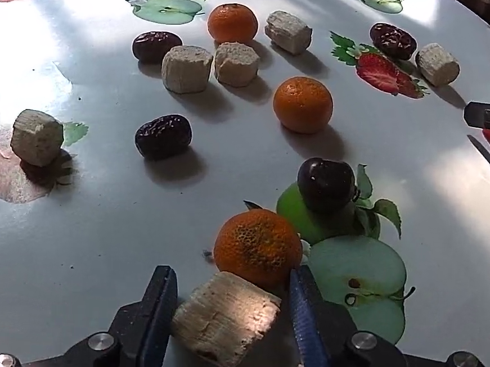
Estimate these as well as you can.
(1) If the photo were cut along a vertical line running between the beige cork-like chunk and the dark plum, which piece would hold the dark plum, the left or right one?
Options: right | left
Solution: right
(2) Should someone behind the camera, looking the same way, grab the dark plum with their left or right hand if they want to reach across their body?
Options: right | left
Solution: left
(3) If the camera fired its flash, would the dark plum catch less of that light than the beige cork-like chunk?
Options: yes | no
Solution: yes
(4) Suppose the beige cork-like chunk and the dark plum traded spots. Would the beige cork-like chunk then be farther from the camera than the dark plum?
Options: no | yes
Solution: yes
(5) Scanning this photo from top to bottom, which do you reach first, the beige cork-like chunk or the orange at pixel (258, 248)?
Options: the orange | the beige cork-like chunk
Solution: the orange
